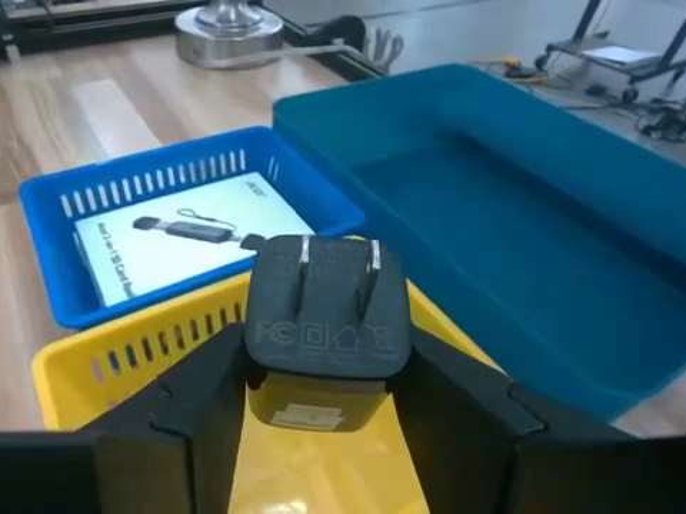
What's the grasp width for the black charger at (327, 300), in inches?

roughly 1.2 inches

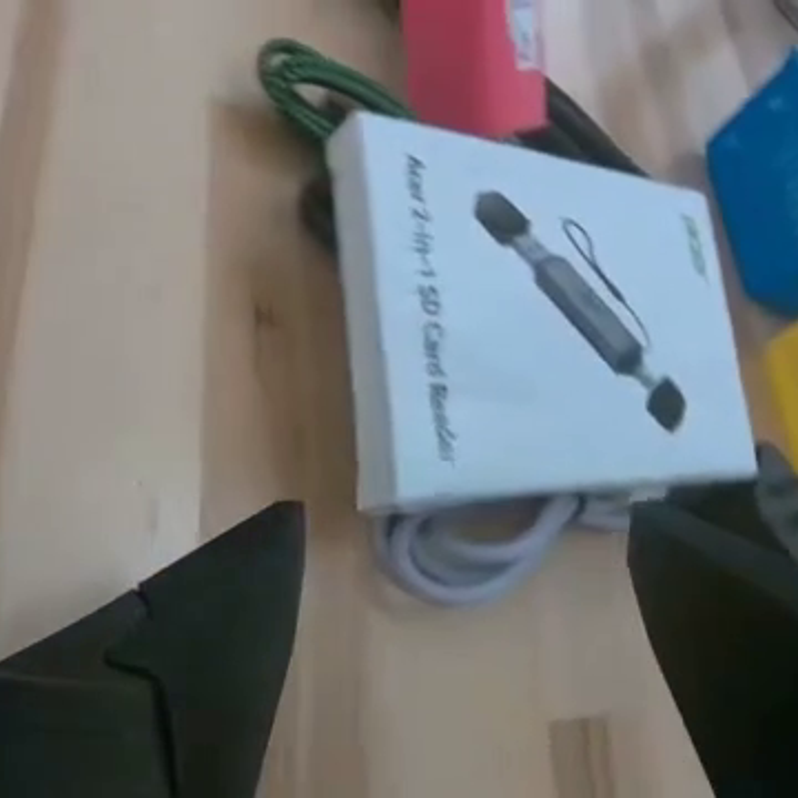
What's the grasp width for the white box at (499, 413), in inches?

roughly 3.3 inches

